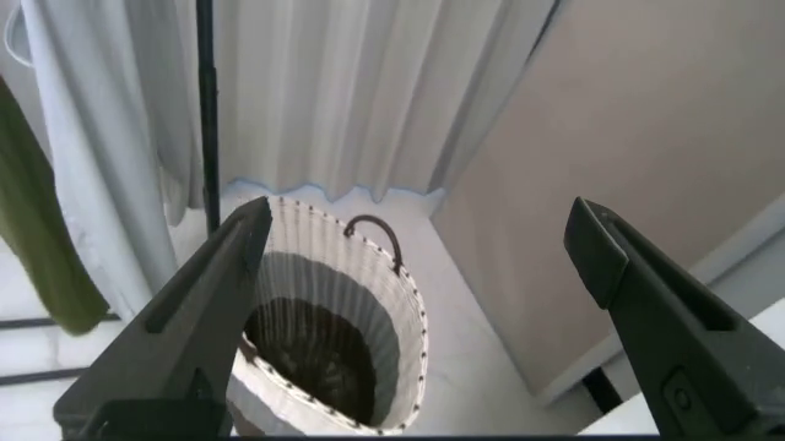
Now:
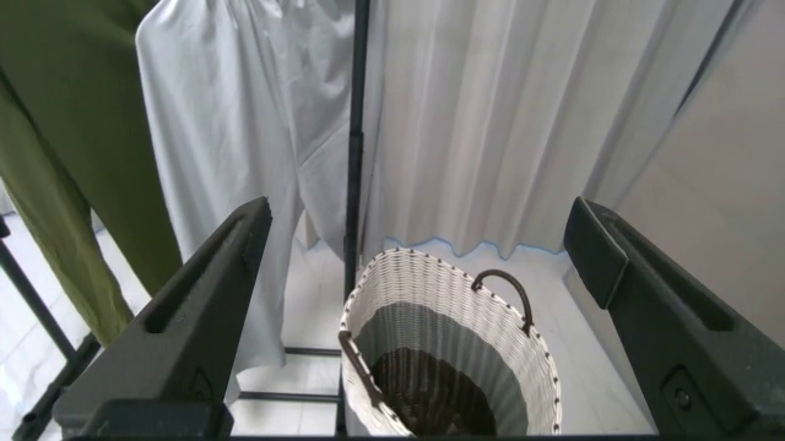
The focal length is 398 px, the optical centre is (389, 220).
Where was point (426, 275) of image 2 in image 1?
[298, 223]
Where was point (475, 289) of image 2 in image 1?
[347, 235]
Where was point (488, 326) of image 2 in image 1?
[361, 269]
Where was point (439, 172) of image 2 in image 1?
[308, 114]
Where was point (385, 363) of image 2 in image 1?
[261, 314]
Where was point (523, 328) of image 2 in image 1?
[393, 269]
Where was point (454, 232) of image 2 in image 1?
[326, 177]
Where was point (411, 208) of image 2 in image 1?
[280, 153]
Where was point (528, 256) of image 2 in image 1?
[398, 198]
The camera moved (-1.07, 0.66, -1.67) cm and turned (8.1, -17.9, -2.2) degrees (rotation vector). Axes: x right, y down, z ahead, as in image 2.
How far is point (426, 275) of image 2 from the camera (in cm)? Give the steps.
Same point in image 1: (298, 223)
Lens distortion: small
Without the rotation = (298, 223) rotated by (-8.1, 17.9, 2.2) degrees = (423, 278)
Parallax in x = 423 - 426 = -3 px, too small to triangulate
Depth ≈ 91.3 cm
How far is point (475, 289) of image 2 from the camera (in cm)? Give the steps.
Same point in image 1: (347, 235)
Lens distortion: small
Without the rotation = (347, 235) rotated by (-8.1, 17.9, 2.2) degrees = (472, 294)
Parallax in y = 294 - 289 = 5 px, too small to triangulate
Depth ≈ 81.9 cm
